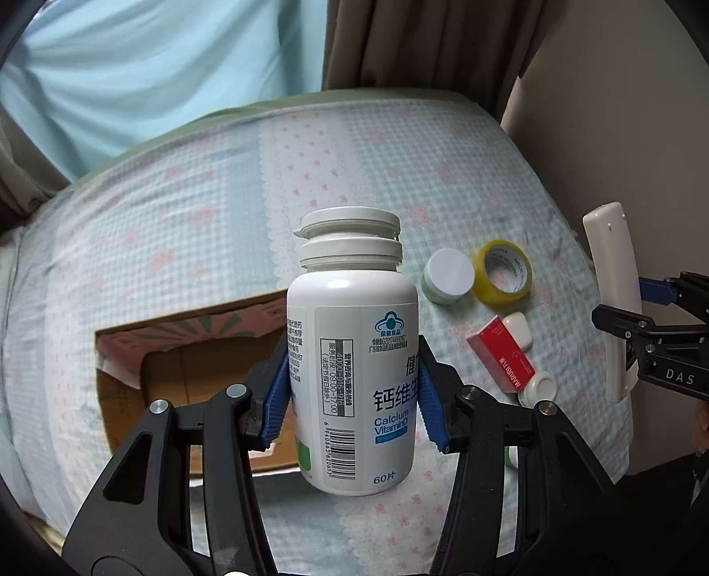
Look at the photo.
Distance from the white-lidded jar at (x=353, y=310) to the cardboard box at (x=190, y=372)? A rough figure will do.
Answer:
0.35 meters
What would you say the width of the white-lidded jar at (x=353, y=310) is? A rough figure will do.
Answer:
0.05 meters
Can you measure the yellow tape roll at (x=503, y=258) to the red carton at (x=493, y=344)? A rough figure will do.
Answer:
0.17 meters
Which is further into the scene, the white-lidded jar at (x=353, y=310) or the cardboard box at (x=190, y=372)?
Answer:
the cardboard box
